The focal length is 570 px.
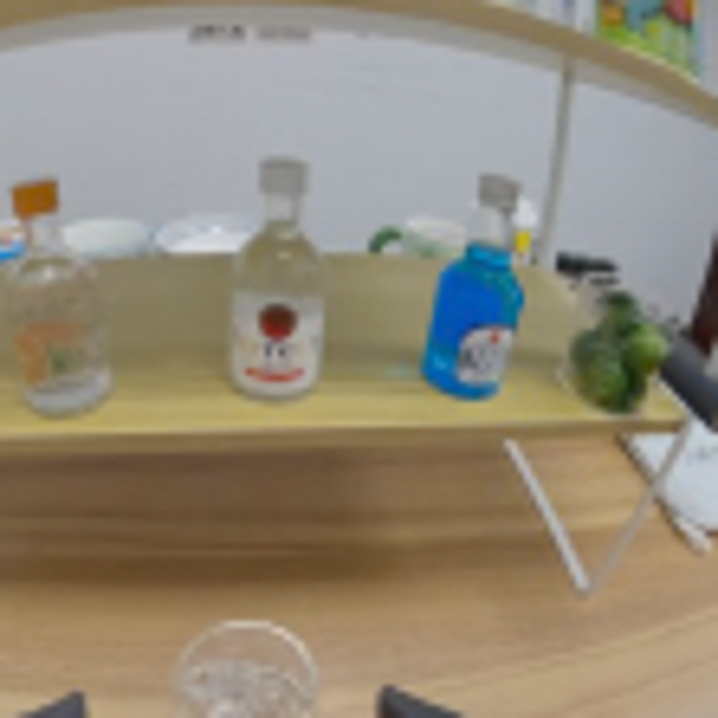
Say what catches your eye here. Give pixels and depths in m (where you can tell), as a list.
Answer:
- white-framed shelf [274, 404]: 0.239 m
- red label [274, 320]: 0.217 m
- glass [242, 714]
- clear bottle [61, 339]
- blue bottle [475, 320]: 0.241 m
- wooden table [565, 643]: 0.329 m

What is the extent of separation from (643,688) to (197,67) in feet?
6.50

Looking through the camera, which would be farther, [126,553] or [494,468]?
[494,468]

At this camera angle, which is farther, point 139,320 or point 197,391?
point 139,320

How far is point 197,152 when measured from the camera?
185.8 cm

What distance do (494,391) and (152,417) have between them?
0.518ft

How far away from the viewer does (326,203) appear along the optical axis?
6.798 feet

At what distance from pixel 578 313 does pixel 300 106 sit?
182.6 centimetres

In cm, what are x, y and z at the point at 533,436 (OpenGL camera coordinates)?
(8.4, -3.4, -25.9)

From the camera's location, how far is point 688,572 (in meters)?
0.40

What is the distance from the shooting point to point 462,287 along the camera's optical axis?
0.789 feet

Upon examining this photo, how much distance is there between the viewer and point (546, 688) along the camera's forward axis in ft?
0.98

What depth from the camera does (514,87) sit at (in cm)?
196.5

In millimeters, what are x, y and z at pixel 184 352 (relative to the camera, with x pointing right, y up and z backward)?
(-84, 4, -267)

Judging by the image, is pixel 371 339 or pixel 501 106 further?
pixel 501 106

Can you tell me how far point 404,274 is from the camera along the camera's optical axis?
1.264 ft

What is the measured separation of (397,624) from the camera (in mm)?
329

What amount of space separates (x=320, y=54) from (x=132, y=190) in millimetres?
835
